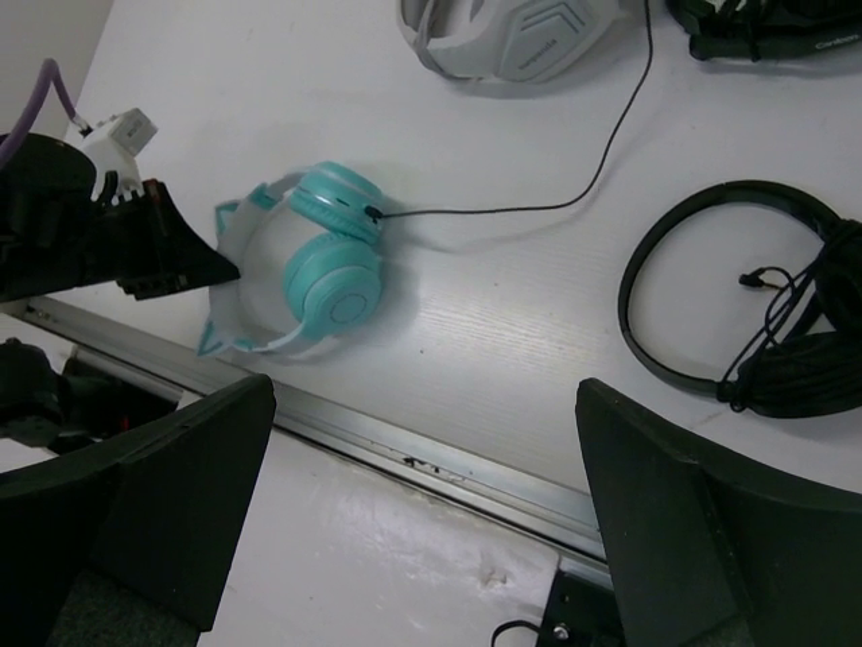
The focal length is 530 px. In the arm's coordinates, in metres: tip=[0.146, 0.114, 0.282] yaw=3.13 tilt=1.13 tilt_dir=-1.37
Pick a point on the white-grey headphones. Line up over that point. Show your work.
White-grey headphones: at (521, 41)
Going straight down, the gripper lands at: (589, 416)
Error right in the picture ≈ -0.023 m
Error up in the picture ≈ 0.279 m
Picture right, in the arm's axes = (cos(yaw), sin(yaw)) = (cos(3.13), sin(3.13)) = (-1.000, 0.012)
Picture up, in the arm's axes = (-sin(yaw), cos(yaw)) = (-0.012, -1.000)
Move = error right * picture right + error up * picture up = -0.023 * (-1.000, 0.012) + 0.279 * (-0.012, -1.000) = (0.020, -0.279) m
New position = tip + move = (0.146, 0.114) + (0.020, -0.279) = (0.166, -0.165) m
Distance to move = sqrt(0.020^2 + (-0.279)^2) = 0.280 m
Lined up already (within 0.02 m)? 0.280 >= 0.02, so no
